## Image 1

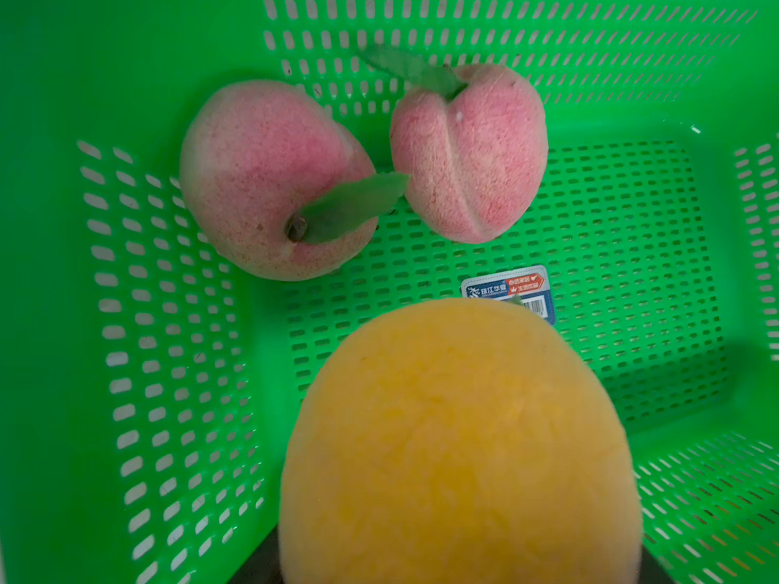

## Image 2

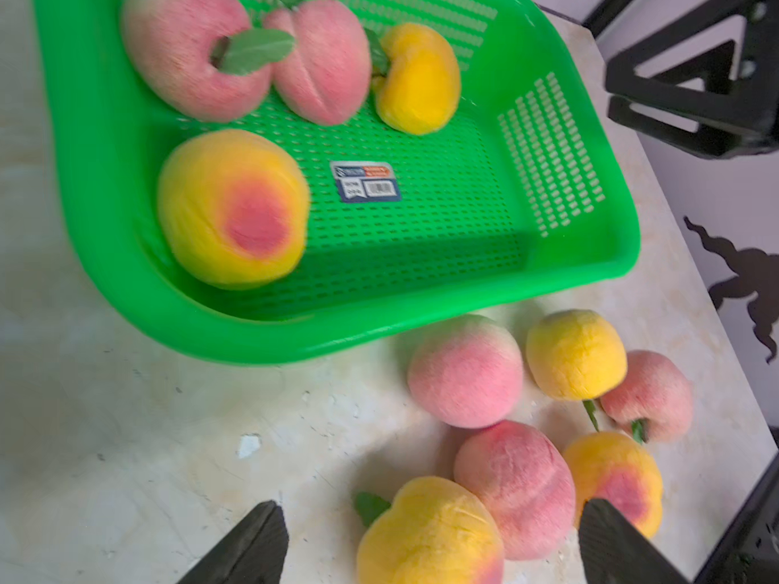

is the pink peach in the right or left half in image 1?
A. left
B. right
A.
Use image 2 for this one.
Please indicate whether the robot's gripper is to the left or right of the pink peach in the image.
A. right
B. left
B.
